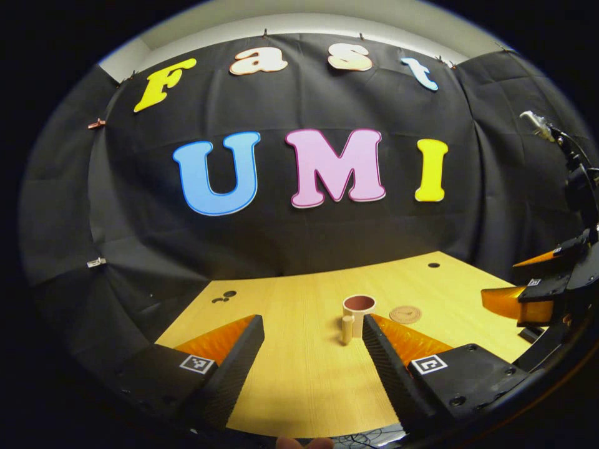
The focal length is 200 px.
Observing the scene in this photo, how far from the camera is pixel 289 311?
21.47 inches

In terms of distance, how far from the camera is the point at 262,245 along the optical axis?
0.733 m

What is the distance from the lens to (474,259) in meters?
0.766

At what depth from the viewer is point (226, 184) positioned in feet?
2.150

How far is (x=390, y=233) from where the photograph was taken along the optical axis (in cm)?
74.9

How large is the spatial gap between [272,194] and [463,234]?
94.9 cm

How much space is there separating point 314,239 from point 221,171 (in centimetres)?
44.0

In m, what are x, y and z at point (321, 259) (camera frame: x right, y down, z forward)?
(0.086, 0.153, 0.764)

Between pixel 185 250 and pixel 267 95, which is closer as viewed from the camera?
pixel 267 95

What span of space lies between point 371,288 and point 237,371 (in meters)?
0.636

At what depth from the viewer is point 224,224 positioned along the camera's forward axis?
2.300 feet

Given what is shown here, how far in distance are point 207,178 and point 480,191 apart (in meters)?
1.266

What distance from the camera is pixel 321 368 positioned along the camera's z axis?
0.307 m

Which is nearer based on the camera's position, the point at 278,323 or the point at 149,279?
the point at 278,323

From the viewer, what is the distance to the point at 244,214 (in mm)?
699

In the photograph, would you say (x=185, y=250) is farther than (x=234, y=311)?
Yes

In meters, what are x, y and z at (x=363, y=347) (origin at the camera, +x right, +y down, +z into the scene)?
(0.139, 0.316, 0.353)
